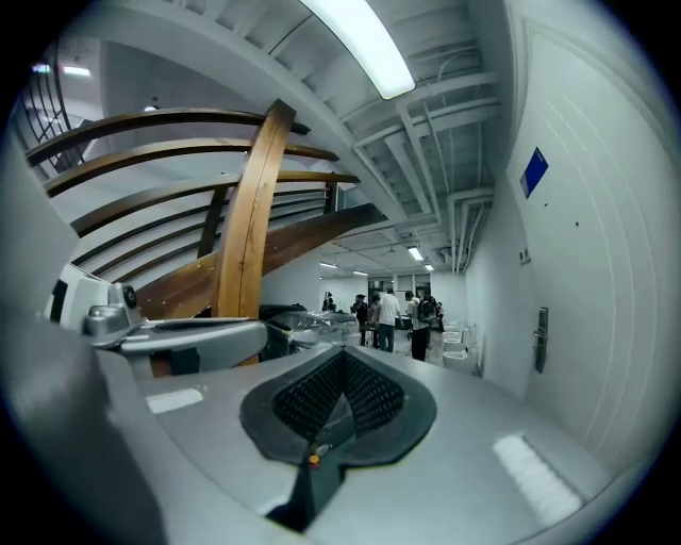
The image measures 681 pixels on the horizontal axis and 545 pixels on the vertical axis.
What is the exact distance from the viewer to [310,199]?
8.645 ft

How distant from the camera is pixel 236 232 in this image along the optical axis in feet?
1.57

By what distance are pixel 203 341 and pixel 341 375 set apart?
0.290 ft

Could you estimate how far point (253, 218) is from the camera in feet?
1.74

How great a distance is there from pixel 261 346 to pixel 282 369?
64 millimetres

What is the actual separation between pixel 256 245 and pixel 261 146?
1.463 feet

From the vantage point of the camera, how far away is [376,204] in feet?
5.88

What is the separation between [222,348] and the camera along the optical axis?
0.08 meters

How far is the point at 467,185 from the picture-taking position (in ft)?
4.54

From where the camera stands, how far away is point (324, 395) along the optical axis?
0.246ft

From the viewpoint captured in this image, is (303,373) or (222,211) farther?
(222,211)

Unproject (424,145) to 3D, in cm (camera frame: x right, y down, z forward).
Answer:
(69.7, -109.5, 113.1)

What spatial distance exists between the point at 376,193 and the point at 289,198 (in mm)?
1434

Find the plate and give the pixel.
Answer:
[542, 340]

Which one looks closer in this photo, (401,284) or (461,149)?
(461,149)

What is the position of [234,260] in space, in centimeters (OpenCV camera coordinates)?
(-36.6, -2.7, 46.8)

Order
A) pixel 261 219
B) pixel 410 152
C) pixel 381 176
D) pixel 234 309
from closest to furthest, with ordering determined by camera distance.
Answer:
pixel 234 309 < pixel 261 219 < pixel 410 152 < pixel 381 176

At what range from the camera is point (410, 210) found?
2.08 metres
